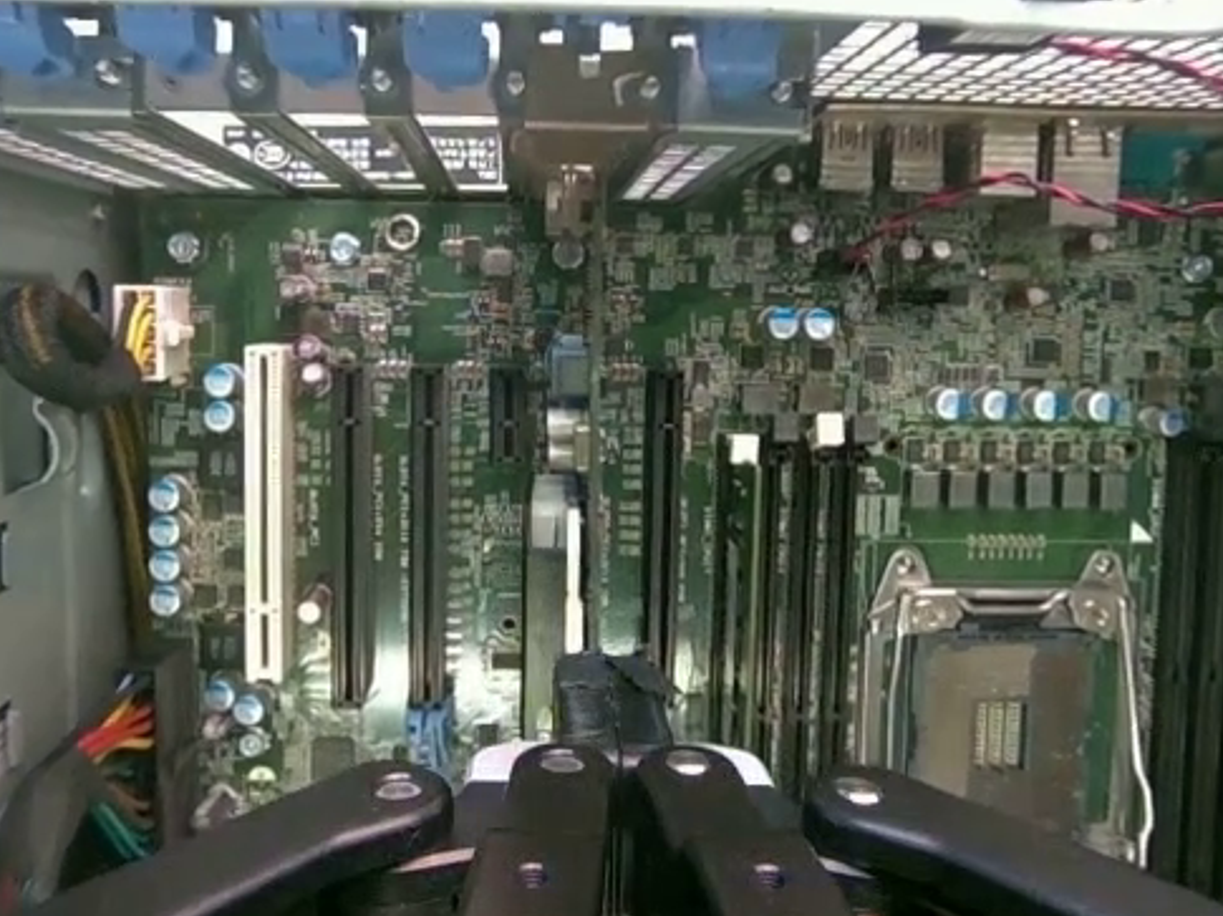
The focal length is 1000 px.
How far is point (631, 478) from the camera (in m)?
0.264
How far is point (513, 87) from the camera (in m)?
0.151
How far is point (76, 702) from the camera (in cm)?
23.8
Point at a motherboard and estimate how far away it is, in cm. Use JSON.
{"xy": [800, 445], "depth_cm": 26.1}
